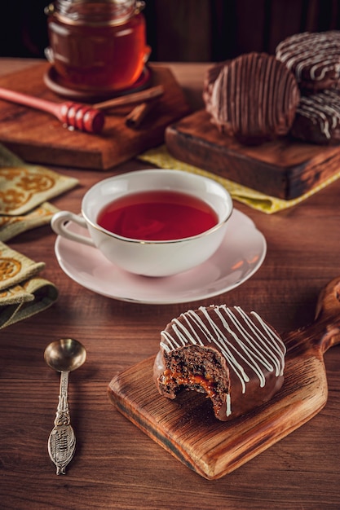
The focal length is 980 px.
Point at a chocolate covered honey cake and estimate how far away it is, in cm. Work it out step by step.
Position in the image: (220, 358)
Edges: (160, 349), (282, 368)
Apparent size = √((282 − 160)² + (368 − 349)²) = 123 px
Actual size ≈ 7.0 cm
Distance = focal length × actual size ÷ apparent size = 980 × 7.0 ÷ 123 = 55.8 cm
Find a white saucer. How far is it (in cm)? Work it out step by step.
Position in the image: (169, 287)
Edges: (69, 276), (262, 261)
Apparent size = √((262 − 69)² + (276 − 261)²) = 194 px
Actual size ≈ 12.9 cm
Distance = focal length × actual size ÷ apparent size = 980 × 12.9 ÷ 194 = 65.2 cm
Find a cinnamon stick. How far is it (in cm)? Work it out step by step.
Position in the image: (132, 98)
Edges: (94, 107), (163, 90)
Apparent size = √((163 − 94)² + (107 − 90)²) = 71 px
Actual size ≈ 6.5 cm
Distance = focal length × actual size ÷ apparent size = 980 × 6.5 ÷ 71 = 89.7 cm
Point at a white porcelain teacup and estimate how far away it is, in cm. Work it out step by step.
Position in the image: (143, 227)
Edges: (51, 224), (229, 216)
Apparent size = √((229 − 51)² + (224 − 216)²) = 178 px
Actual size ≈ 12.0 cm
Distance = focal length × actual size ÷ apparent size = 980 × 12.0 ÷ 178 = 66.1 cm
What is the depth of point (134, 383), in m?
0.565
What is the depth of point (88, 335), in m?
0.618
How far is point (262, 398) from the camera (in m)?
0.543
